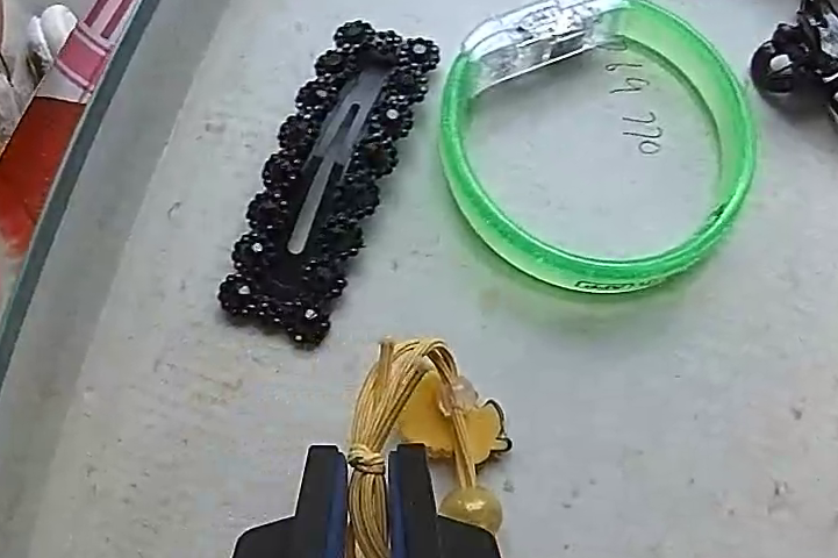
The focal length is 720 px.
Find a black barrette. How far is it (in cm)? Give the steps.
Pixel: (348, 120)
Edges: (264, 325), (385, 30)
Span in the image = √((385 − 264)² + (325 − 30)²) = 319 px
Actual span ≈ 8.0 cm
Depth = focal length × actual span ÷ span in the image = 720 × 8.0 ÷ 319 = 18.1 cm
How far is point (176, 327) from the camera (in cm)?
17.4
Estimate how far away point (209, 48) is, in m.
0.193
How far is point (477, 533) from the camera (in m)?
0.097
